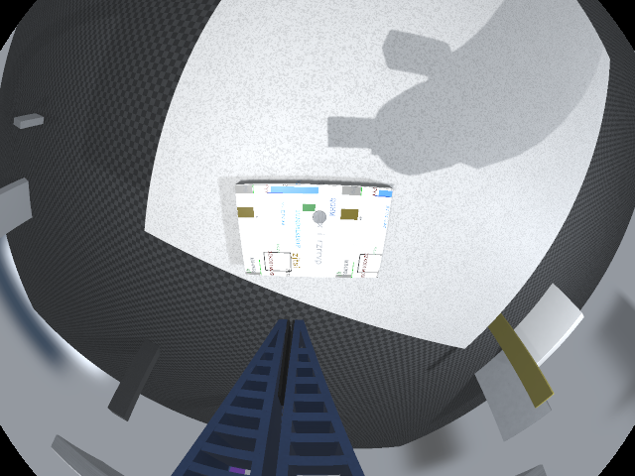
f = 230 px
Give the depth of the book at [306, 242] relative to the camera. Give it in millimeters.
360 millimeters.
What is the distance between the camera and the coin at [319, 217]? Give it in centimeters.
34.0 centimeters.
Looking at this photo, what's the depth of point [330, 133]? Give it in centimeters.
30.8 centimeters.
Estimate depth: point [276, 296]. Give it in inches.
52.4 inches.
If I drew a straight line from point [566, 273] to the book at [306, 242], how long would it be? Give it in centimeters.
281.4 centimeters.
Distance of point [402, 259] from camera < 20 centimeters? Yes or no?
No.
